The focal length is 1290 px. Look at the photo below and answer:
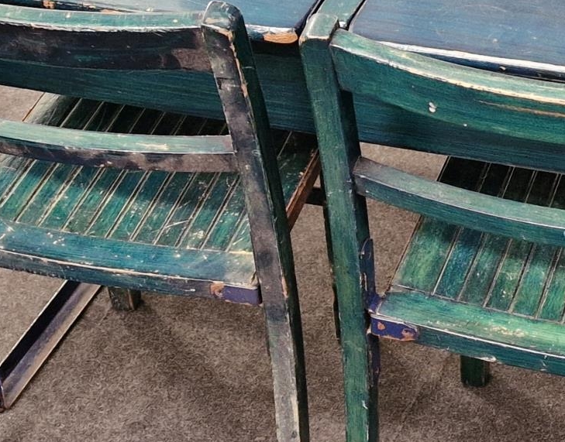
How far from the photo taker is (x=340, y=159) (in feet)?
4.25

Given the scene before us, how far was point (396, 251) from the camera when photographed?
217 cm

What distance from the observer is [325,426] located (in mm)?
1894

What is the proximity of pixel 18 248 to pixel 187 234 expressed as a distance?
0.66 ft

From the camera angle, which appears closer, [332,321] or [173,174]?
[173,174]

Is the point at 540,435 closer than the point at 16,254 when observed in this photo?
No

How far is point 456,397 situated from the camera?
1908 mm

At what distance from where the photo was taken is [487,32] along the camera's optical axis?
1366mm

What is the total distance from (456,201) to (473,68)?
135mm

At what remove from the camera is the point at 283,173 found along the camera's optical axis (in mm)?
1614

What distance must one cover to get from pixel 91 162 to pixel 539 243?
0.49 metres

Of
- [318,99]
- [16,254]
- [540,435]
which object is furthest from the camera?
[540,435]

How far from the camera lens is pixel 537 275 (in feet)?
4.76

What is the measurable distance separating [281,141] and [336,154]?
1.26 ft

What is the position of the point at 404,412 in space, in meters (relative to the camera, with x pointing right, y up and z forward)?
(0.18, -0.28, 1.89)

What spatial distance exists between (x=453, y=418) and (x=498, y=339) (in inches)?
20.5

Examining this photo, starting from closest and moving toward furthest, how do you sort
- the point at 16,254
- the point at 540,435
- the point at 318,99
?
the point at 318,99 → the point at 16,254 → the point at 540,435

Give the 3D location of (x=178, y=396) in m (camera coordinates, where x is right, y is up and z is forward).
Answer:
(-0.16, -0.27, 1.96)

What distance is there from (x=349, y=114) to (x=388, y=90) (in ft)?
0.31

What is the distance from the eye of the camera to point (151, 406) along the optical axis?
1953 mm

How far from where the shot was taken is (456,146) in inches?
55.8

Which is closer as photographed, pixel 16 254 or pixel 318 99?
pixel 318 99

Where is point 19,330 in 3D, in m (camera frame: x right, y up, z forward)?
(-0.42, -0.18, 2.12)
